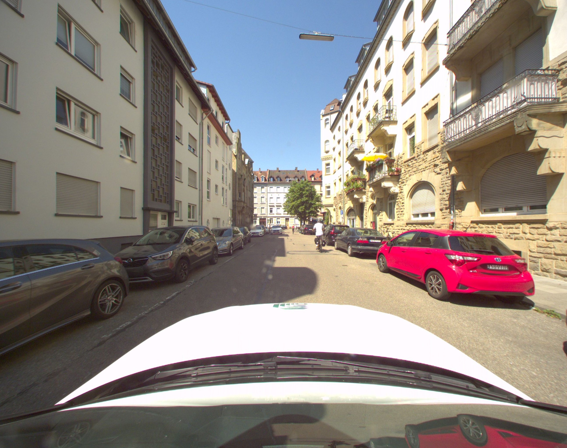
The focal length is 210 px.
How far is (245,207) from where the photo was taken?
37687mm

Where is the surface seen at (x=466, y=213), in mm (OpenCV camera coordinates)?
(7310, -384, 8662)

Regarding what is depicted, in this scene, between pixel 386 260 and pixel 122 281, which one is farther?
pixel 386 260

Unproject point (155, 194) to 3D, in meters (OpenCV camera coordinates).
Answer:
(-7.72, -1.65, 12.39)

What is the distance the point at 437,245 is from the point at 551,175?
14.9 feet

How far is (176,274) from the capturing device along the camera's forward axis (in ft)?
18.6

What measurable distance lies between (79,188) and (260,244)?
10.8 m

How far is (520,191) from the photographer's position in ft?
22.5

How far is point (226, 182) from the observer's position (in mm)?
28209

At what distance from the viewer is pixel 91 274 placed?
3361 mm

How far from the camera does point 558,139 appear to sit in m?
5.67

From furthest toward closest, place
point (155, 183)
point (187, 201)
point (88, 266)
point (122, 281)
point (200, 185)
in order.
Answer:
point (200, 185), point (187, 201), point (155, 183), point (122, 281), point (88, 266)

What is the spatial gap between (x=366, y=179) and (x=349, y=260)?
39.9 ft

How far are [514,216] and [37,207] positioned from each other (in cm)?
1478

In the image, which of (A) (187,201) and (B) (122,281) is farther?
(A) (187,201)

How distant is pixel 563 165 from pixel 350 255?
714 centimetres

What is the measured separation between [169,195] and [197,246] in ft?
28.9

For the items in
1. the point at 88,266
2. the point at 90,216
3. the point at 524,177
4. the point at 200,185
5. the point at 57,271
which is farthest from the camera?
the point at 200,185

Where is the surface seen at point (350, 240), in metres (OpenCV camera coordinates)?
(3.10, 0.88, 10.43)

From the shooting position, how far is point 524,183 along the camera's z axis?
6.73m

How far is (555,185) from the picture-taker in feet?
19.1

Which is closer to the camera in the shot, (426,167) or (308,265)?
(308,265)

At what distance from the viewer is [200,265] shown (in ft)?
23.2
